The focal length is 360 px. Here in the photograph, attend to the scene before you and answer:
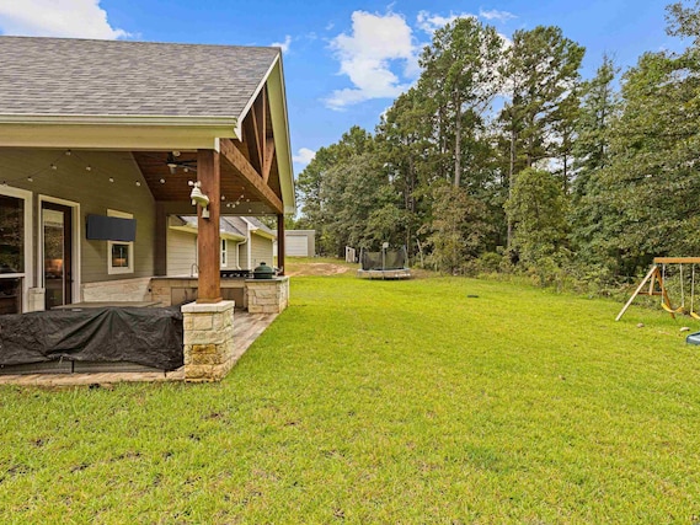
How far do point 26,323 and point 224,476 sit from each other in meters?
3.12

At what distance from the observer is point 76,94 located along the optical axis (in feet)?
13.8

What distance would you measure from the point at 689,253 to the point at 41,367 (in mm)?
16211

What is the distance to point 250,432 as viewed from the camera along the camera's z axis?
9.51 ft

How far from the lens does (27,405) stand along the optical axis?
10.8 ft

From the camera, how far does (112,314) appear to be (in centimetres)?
401

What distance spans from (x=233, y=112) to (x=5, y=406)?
137 inches

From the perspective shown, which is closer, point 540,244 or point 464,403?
point 464,403

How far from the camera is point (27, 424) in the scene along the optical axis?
295 cm

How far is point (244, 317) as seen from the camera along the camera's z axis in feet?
25.2

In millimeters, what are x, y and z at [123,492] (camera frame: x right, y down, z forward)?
(-1357, 1380, 2195)

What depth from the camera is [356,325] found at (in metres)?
7.12

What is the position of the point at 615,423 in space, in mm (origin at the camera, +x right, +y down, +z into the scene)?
(2282, 1383, 3087)

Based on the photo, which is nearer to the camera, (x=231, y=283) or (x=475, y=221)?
(x=231, y=283)

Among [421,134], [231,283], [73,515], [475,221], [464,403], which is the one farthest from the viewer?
[421,134]

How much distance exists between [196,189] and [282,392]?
2.30 metres

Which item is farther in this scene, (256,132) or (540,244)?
(540,244)

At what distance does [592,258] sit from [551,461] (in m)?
17.3

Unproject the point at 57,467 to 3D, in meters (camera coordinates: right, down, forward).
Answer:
(-1.93, 1.36, 2.42)

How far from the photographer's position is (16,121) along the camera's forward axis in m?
3.74

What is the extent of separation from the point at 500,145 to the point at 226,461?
26501 millimetres

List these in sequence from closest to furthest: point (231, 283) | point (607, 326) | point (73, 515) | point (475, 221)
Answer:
point (73, 515) → point (607, 326) → point (231, 283) → point (475, 221)

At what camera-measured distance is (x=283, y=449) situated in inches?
105
